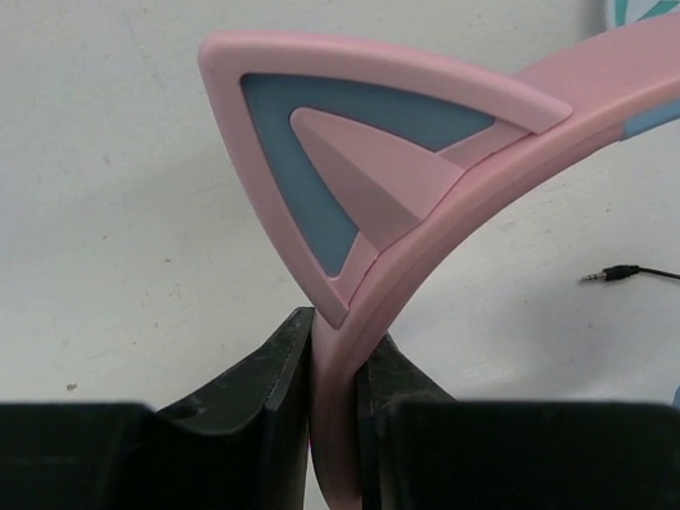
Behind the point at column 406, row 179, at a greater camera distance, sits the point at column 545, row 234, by 9.0 inches.
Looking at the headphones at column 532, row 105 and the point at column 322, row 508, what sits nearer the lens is the headphones at column 532, row 105.
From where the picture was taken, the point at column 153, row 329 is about 13.1 inches away.
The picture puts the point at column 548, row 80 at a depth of 3.2 inches.
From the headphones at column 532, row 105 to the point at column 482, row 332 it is 10.0 inches.
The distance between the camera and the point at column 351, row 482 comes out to 4.5 inches.
